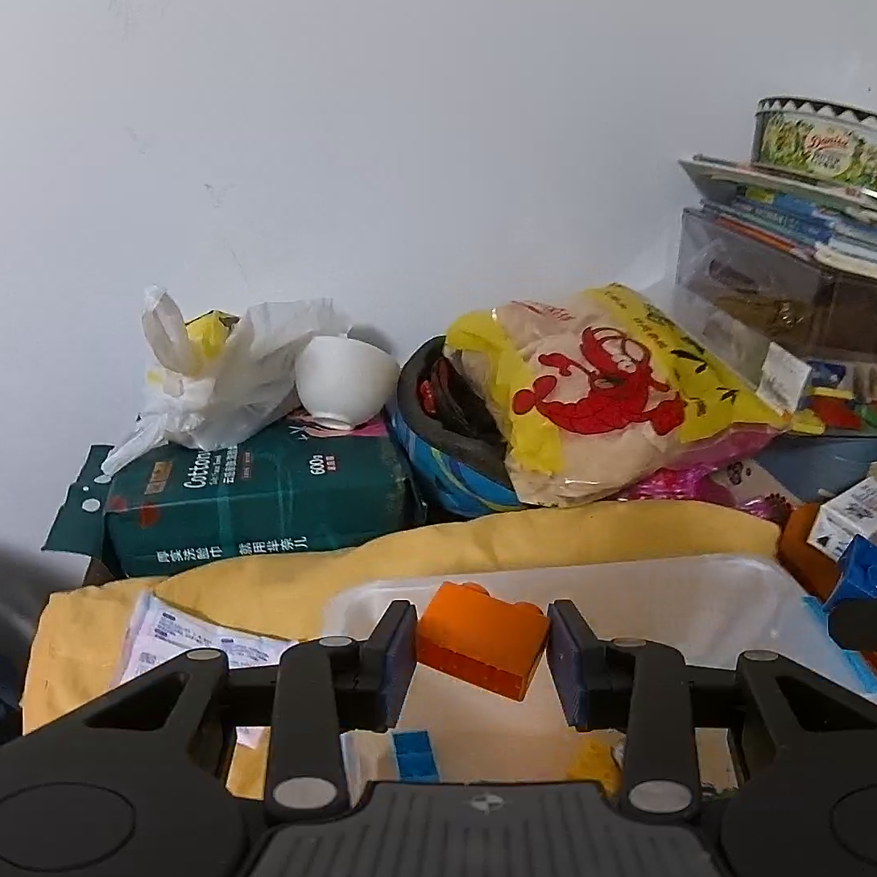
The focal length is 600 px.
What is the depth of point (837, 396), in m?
0.509
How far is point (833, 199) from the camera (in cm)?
38.2
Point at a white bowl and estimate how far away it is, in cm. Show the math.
Location: (344, 380)
Edge pixels: (294, 370), (389, 398)
Apparent size = √((389 - 294)² + (398 - 370)²) = 99 px
Real size ≈ 9.2 cm
Depth = focal length · real size / apparent size = 600 · 9.2 / 99 = 55.8 cm
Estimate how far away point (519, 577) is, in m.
0.327
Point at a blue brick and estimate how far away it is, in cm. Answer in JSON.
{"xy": [415, 753], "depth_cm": 34.8}
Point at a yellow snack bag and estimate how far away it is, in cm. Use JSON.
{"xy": [610, 399], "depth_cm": 44.7}
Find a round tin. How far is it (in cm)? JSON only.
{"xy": [876, 158], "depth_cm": 34.8}
